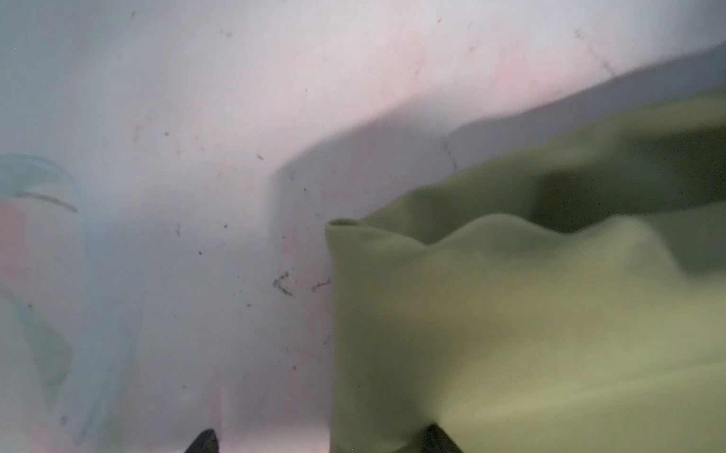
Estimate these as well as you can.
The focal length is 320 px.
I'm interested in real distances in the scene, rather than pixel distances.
[INFO] range the point at x=287, y=324 to the point at x=145, y=177: 2.3 in
[INFO] viewer distance to the point at x=330, y=439: 3.7 in
[INFO] depth at the point at x=145, y=177: 3.5 in
[INFO] camera range to the point at x=609, y=80: 4.3 in
[INFO] straight-line distance the point at x=330, y=439 to the point at x=286, y=348: 1.2 in
